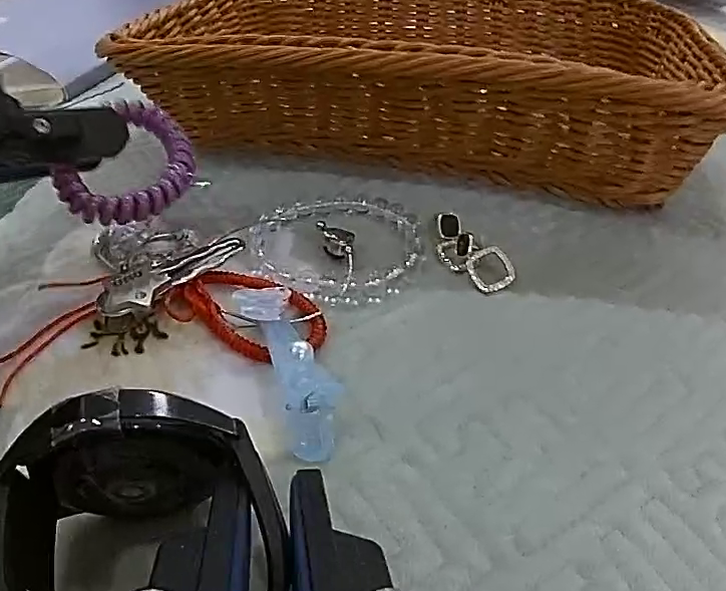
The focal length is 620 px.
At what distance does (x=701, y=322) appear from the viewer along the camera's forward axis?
18.5 centimetres

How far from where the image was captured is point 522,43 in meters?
0.346

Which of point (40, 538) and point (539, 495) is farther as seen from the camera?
point (539, 495)

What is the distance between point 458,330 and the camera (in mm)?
186

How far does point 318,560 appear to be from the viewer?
8.6 centimetres

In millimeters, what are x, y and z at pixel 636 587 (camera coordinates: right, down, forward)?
(63, 63, 117)

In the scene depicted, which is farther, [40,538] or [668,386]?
[668,386]

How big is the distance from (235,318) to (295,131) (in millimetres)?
109

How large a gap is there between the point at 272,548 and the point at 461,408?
75mm

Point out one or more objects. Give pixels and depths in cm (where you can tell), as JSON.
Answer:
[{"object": "black watch", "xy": [133, 473], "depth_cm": 11.6}, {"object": "blue clip", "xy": [304, 397], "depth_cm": 15.4}, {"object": "green floral quilt", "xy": [625, 463], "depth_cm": 14.4}, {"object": "basket", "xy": [434, 101], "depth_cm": 22.9}, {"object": "purple tie", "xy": [138, 172]}, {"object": "clear bead bracelet", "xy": [339, 252]}]

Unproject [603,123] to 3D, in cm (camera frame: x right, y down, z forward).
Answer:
(9.0, -6.3, 20.9)

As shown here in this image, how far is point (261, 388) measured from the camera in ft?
0.558

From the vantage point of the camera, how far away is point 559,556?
12.5cm

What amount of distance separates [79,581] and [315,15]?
0.357m

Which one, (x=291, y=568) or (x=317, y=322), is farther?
(x=317, y=322)

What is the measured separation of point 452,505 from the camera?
0.138m

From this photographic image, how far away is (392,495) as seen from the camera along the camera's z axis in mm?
141

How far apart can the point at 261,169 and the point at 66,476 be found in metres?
0.190
